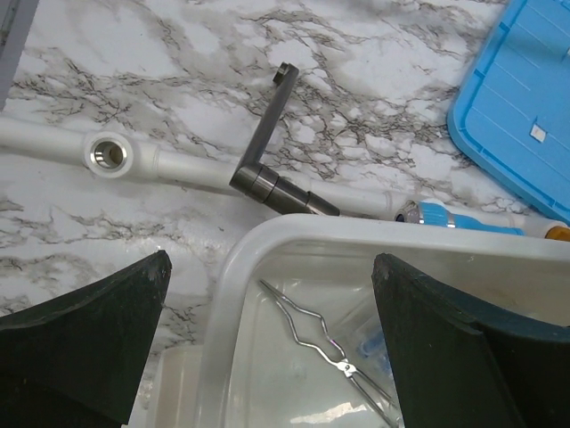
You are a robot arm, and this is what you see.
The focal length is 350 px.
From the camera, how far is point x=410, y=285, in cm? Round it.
10 centimetres
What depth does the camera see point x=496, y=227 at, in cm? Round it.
26 centimetres
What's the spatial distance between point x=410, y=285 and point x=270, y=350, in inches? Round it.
10 inches
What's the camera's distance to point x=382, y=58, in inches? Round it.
17 inches
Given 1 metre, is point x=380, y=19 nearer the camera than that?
yes
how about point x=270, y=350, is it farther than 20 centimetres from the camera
yes
